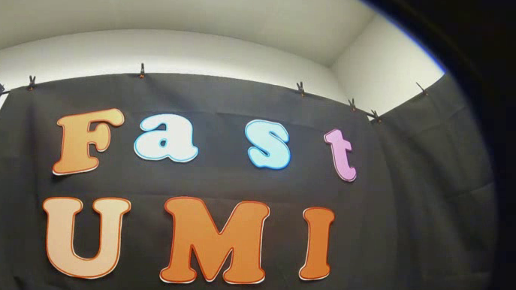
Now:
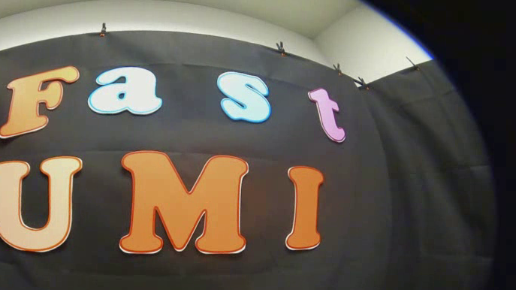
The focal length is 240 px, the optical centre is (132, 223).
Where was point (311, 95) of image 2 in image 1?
[326, 137]
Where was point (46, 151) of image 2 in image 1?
[97, 190]
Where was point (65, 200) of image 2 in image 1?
[115, 236]
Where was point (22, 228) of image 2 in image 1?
[73, 257]
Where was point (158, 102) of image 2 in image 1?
[194, 151]
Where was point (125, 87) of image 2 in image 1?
[165, 135]
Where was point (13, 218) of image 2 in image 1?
[65, 248]
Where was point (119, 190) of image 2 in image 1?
[161, 229]
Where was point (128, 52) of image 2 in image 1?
[167, 98]
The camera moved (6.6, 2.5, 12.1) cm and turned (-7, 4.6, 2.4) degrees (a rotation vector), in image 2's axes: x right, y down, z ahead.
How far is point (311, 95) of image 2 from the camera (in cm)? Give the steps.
In image 1: (326, 137)
Lens distortion: too large to triangulate
Depth by eye ~ 62.5 cm
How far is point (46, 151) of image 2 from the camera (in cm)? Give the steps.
In image 1: (97, 190)
Lens distortion: too large to triangulate
Depth by eye ~ 64.5 cm
